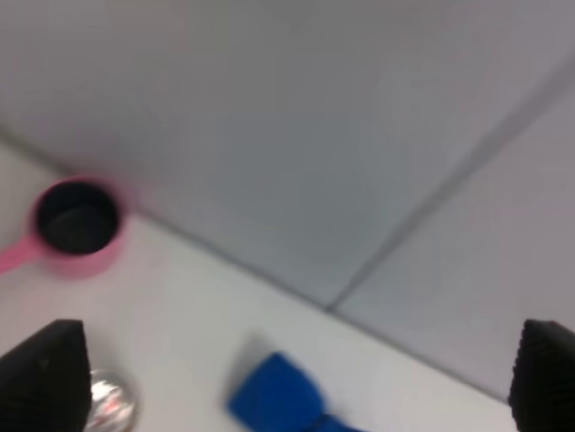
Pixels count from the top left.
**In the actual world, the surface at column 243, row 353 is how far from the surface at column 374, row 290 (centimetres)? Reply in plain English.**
14cm or so.

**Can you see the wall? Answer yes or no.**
yes

